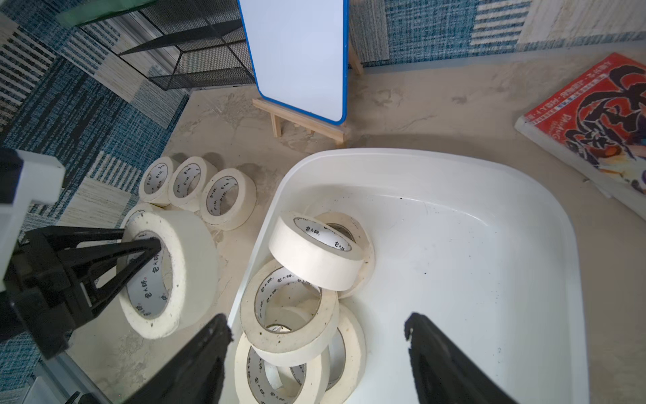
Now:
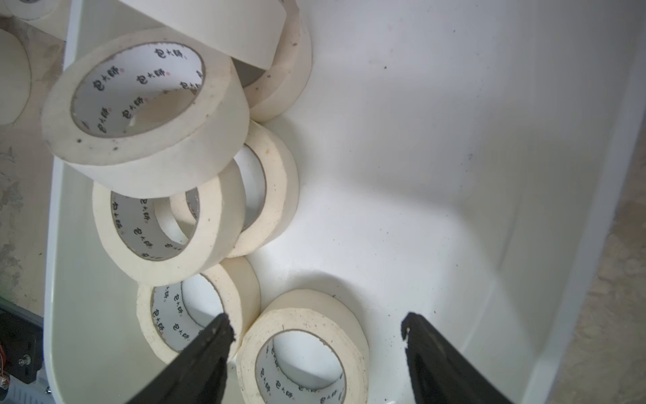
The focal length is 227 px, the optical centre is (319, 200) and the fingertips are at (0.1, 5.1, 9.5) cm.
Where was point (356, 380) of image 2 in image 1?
out of view
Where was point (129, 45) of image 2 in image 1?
[279, 266]
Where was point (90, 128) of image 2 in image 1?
[259, 319]
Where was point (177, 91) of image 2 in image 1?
[294, 282]
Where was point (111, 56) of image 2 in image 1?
[271, 273]
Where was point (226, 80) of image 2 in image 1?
[333, 298]
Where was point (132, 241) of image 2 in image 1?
[254, 389]
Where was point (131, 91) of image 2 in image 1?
[272, 287]
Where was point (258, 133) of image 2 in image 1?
[342, 316]
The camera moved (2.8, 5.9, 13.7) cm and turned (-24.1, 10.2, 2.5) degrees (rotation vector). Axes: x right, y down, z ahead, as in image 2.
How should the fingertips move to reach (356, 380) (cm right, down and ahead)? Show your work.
Same point in image 1: out of view, so can't triangulate
Depth by eye ≈ 18.7 cm
Right of the camera ≈ 3.0 cm
Down from the camera ≈ 13.9 cm
Offset = (right, down, depth) − fingertips = (3.0, 13.9, 18.7) − (0.1, 5.1, 9.5) = (2.9, 8.8, 9.2) cm
Between the fingers? no
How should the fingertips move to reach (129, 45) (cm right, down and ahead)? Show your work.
Same point in image 1: (279, 266)
Lens distortion: small, but non-square pixels can throw off triangulation
Depth by eye ≈ 16.0 cm
Right of the camera ≈ -13.4 cm
Down from the camera ≈ -10.2 cm
Offset = (right, down, depth) − fingertips = (-13.4, -10.2, 16.0) − (0.1, 5.1, 9.5) = (-13.5, -15.3, 6.5) cm
Between the fingers? no
